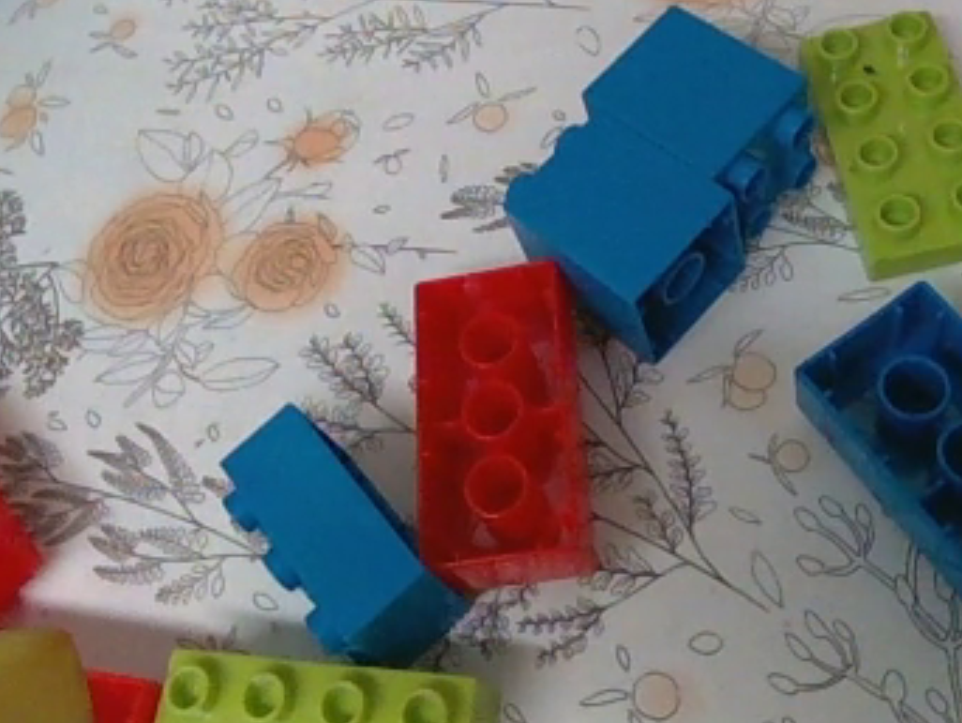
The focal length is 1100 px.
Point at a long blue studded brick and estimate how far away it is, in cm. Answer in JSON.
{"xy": [693, 91], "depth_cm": 23.8}
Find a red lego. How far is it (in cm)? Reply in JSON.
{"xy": [499, 437], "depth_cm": 21.9}
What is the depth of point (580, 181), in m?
0.234
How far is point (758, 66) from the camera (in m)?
0.238
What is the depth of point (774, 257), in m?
0.249
